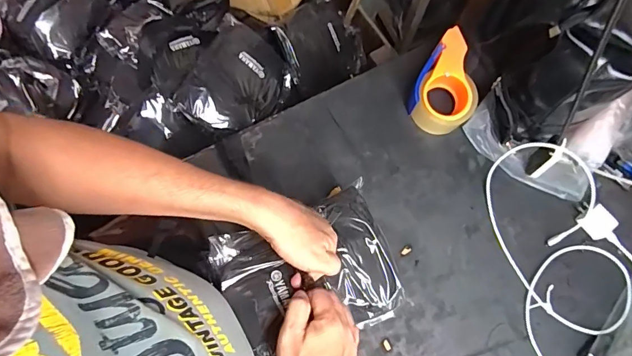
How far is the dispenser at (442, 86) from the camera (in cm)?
67.0
